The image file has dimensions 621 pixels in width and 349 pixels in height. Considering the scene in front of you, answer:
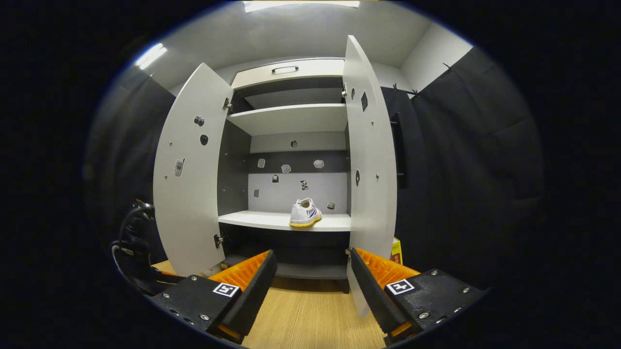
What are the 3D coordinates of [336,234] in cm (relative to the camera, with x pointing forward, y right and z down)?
(62.6, 11.2, 27.7)

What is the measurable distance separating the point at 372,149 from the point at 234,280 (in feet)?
0.857

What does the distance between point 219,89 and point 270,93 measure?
0.255 meters

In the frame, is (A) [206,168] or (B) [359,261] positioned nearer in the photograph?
(B) [359,261]

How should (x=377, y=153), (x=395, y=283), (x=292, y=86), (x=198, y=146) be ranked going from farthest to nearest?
(x=292, y=86), (x=198, y=146), (x=377, y=153), (x=395, y=283)

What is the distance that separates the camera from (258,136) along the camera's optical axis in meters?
0.792

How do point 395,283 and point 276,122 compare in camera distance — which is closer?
point 395,283

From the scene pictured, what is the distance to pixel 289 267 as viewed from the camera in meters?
0.432

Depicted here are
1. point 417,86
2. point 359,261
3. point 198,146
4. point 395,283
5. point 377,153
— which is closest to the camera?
point 395,283

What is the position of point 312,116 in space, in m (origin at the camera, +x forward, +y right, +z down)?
(0.586, 0.006, -0.286)

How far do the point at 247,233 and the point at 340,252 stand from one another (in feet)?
1.469

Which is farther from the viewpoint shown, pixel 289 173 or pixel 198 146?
pixel 289 173

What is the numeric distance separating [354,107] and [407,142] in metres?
0.761

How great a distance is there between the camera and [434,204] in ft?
2.445

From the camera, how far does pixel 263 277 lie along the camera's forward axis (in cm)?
10.0

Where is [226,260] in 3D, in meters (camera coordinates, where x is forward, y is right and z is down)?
(0.437, -0.317, 0.349)

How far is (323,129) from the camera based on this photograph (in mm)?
727

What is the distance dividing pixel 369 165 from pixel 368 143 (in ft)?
0.142

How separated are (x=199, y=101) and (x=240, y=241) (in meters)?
0.663

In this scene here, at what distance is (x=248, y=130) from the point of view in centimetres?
69.7

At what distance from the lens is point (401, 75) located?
1.566m

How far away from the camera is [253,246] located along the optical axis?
593 mm

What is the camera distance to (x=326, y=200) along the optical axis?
0.725 metres
